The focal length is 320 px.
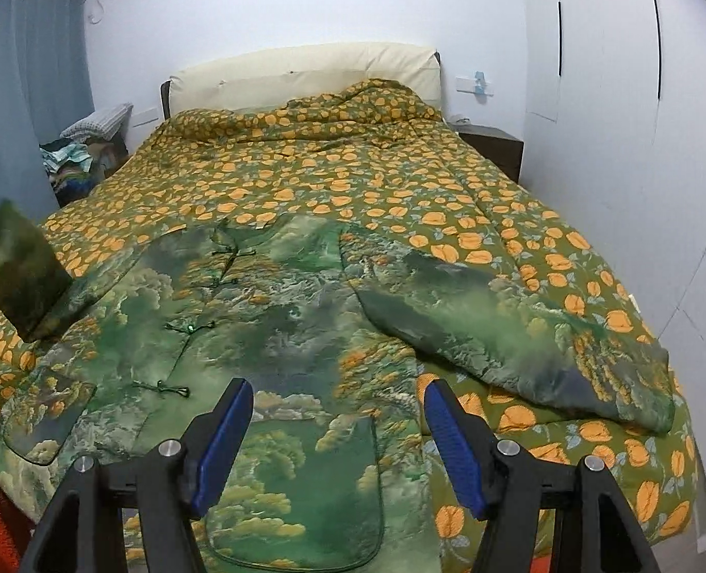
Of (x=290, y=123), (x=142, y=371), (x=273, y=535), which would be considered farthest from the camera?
(x=290, y=123)

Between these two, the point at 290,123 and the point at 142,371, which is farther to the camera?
the point at 290,123

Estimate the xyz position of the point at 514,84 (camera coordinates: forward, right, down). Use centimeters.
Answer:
(157.0, 107.6, -133.2)

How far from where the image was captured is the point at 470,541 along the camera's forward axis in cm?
18.2

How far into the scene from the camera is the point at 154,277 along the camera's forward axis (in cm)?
44.0

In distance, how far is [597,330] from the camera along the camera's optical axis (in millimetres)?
330

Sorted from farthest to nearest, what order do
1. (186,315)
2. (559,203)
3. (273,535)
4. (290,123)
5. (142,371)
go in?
(559,203) → (290,123) → (186,315) → (142,371) → (273,535)

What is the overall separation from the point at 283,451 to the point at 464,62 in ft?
6.992

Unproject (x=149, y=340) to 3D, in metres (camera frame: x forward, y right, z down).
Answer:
(0.338, -0.257, 0.067)

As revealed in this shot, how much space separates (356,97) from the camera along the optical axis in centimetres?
137.9

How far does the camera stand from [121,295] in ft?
1.320

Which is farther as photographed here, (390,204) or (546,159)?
(546,159)

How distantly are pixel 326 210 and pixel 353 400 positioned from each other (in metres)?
0.463

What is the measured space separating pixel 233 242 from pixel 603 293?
63.6 centimetres

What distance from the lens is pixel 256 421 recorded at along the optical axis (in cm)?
26.6

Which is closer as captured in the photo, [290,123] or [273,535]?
[273,535]

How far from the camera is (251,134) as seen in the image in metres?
1.254

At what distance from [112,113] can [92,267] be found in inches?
72.68

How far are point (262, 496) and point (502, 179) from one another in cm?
89.5

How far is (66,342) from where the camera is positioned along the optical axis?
1.041ft

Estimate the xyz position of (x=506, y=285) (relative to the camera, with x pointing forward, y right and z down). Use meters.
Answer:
(0.391, 0.207, -0.003)

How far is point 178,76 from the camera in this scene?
1436mm
